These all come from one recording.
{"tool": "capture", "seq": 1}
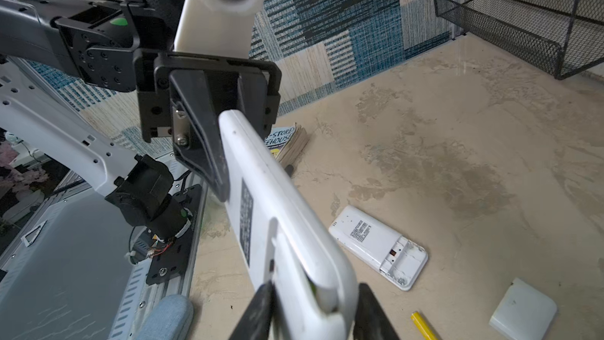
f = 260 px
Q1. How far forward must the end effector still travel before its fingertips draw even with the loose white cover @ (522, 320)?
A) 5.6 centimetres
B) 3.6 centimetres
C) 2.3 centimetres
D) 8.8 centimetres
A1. D)

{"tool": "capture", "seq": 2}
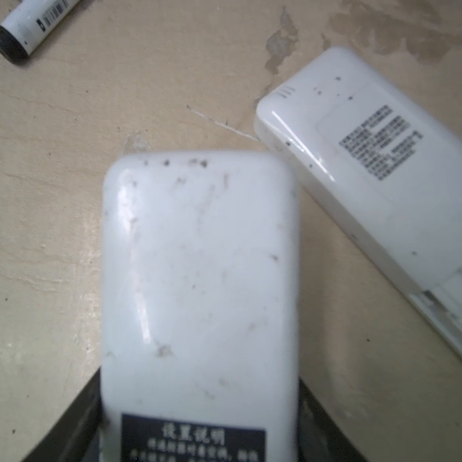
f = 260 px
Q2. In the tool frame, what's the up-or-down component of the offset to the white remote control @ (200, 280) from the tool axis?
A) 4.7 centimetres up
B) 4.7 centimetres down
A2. A)

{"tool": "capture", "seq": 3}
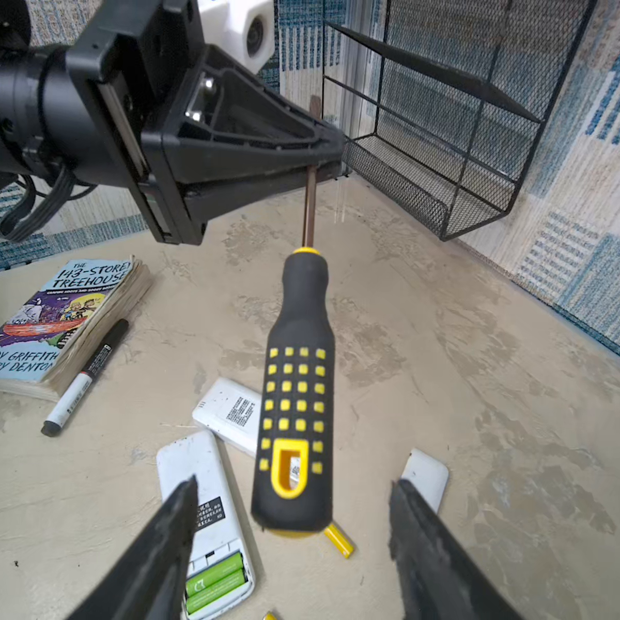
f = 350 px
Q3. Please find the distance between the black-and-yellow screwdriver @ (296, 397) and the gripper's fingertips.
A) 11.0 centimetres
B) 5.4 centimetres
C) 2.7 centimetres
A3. C)

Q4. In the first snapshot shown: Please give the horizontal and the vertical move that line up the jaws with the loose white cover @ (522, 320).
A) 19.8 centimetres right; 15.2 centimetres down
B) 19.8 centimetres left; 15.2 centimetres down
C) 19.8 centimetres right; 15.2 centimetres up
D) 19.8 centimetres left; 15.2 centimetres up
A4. A)

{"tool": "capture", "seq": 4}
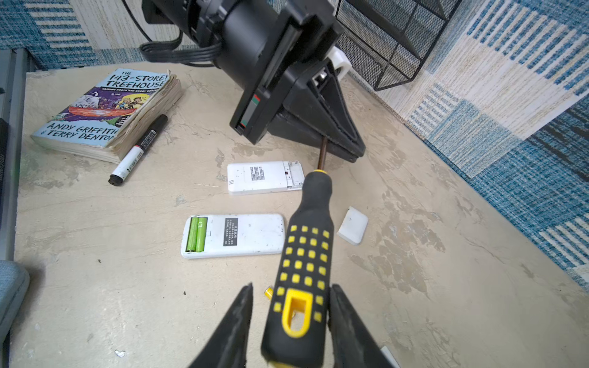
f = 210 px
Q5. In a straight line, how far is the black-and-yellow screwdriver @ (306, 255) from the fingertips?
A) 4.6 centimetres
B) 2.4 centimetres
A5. B)

